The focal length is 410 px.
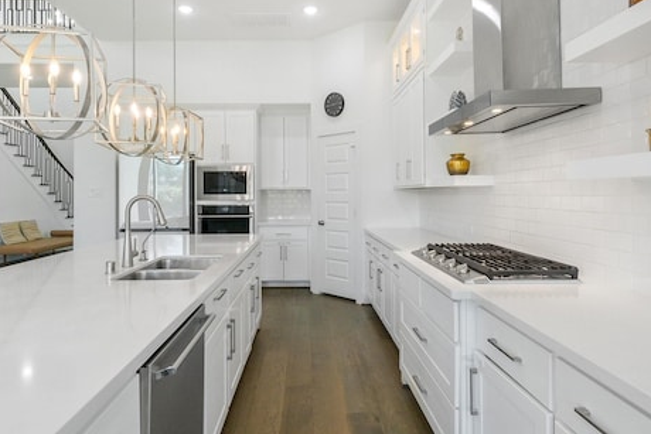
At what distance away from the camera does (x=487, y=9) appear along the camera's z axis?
2.20 meters

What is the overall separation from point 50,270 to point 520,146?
273 centimetres

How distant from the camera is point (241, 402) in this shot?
2702 millimetres

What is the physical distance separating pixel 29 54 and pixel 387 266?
9.44 ft

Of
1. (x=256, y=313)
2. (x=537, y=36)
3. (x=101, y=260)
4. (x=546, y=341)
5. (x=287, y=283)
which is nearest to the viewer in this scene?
(x=546, y=341)

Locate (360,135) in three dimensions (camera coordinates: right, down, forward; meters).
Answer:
(0.42, -1.01, 5.03)

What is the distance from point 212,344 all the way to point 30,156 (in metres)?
8.85

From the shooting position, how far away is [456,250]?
2.52 meters

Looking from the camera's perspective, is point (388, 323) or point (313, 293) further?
point (313, 293)

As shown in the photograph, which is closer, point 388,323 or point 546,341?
point 546,341

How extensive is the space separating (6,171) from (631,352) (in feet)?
32.2

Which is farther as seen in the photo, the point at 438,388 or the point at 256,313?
the point at 256,313

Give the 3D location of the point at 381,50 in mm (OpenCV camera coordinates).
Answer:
(677, -2047, 4962)

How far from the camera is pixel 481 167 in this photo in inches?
123

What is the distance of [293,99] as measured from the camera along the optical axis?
18.0 feet

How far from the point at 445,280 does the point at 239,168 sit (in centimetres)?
406

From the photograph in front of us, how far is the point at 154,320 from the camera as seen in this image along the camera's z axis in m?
1.34

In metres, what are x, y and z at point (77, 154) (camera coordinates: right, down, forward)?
(-3.33, -0.84, 5.40)

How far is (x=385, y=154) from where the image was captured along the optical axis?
196 inches

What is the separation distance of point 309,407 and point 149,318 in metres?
1.62

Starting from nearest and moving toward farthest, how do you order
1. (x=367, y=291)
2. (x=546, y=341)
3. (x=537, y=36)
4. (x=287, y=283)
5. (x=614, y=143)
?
(x=546, y=341) < (x=614, y=143) < (x=537, y=36) < (x=367, y=291) < (x=287, y=283)

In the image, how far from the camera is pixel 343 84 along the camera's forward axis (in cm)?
516

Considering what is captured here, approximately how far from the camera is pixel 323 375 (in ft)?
10.2
